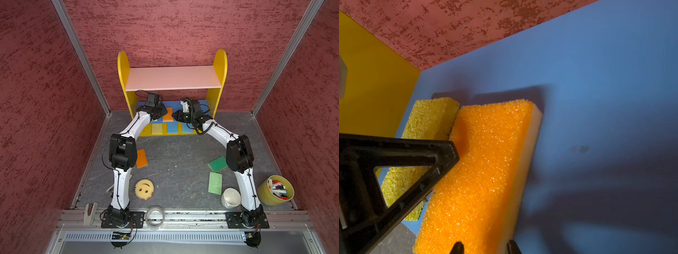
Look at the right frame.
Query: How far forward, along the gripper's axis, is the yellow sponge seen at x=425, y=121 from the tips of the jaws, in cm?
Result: 13.7 cm or so.
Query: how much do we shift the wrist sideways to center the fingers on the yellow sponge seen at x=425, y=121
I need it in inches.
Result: It comes to 2.5 in left.
